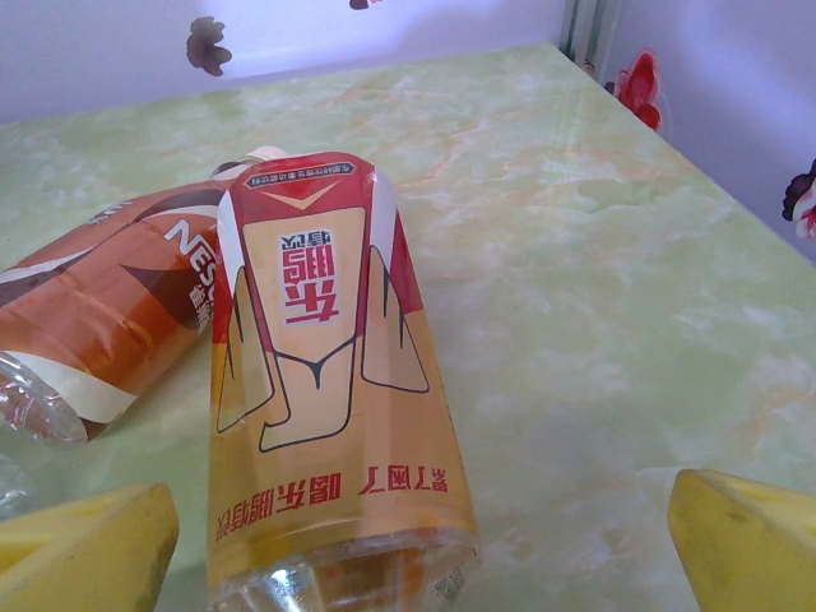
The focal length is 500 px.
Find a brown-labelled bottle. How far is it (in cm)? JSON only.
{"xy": [115, 306], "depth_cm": 15.5}
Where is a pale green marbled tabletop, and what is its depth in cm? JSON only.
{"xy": [612, 255], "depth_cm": 23.7}
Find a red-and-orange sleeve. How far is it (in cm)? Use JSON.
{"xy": [332, 383], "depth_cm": 11.8}
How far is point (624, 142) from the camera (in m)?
0.305
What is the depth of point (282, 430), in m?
0.111
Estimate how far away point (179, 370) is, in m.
0.201
